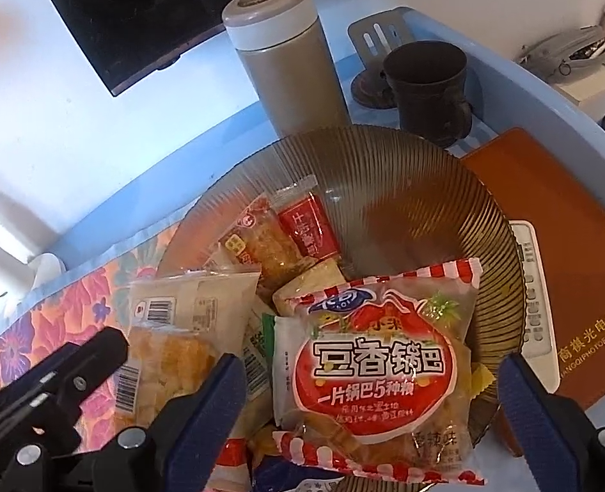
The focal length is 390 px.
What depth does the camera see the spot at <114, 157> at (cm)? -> Roughly 49.6 cm.
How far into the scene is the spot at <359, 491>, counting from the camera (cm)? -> Roughly 18.1 cm.
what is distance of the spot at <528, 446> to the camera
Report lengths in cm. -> Roughly 7.1 cm.
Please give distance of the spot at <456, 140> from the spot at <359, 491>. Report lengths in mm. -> Roughly 330 mm.
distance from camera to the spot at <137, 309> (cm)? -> Roughly 25.5 cm.
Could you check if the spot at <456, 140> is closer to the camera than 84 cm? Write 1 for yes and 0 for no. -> 1
